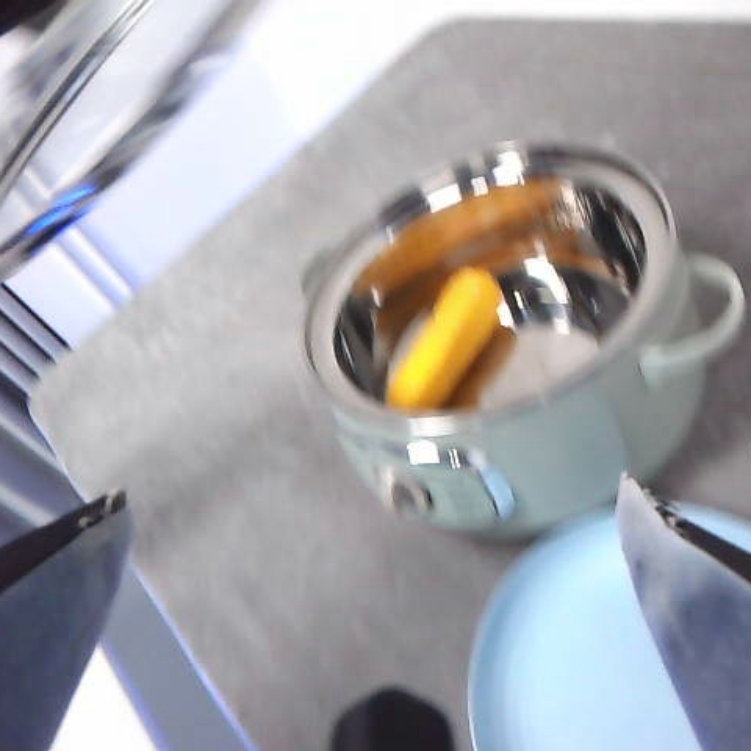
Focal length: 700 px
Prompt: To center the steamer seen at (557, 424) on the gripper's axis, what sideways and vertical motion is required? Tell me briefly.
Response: It's 9.3 cm right and 8.7 cm down.

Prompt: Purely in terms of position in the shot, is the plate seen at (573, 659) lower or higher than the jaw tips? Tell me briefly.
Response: The plate seen at (573, 659) is lower in the shot.

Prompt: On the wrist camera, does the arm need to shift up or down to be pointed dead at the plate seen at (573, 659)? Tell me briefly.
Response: Down in the wrist-cam view.

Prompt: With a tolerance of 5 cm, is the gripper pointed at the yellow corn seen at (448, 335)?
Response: no

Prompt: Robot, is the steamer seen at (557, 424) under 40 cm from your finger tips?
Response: yes

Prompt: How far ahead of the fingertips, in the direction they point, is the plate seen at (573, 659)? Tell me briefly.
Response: That'd be 19.6 cm.

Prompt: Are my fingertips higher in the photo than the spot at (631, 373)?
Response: No.

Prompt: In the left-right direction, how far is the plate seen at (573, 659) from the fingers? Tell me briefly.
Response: 10.8 cm right, roughly.

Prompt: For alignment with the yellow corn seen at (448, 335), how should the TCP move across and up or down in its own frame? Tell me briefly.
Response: Shift 4.7 cm right and 7.9 cm down.

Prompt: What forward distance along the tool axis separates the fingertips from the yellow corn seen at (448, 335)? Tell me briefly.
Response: 34.6 cm from the fingertips.

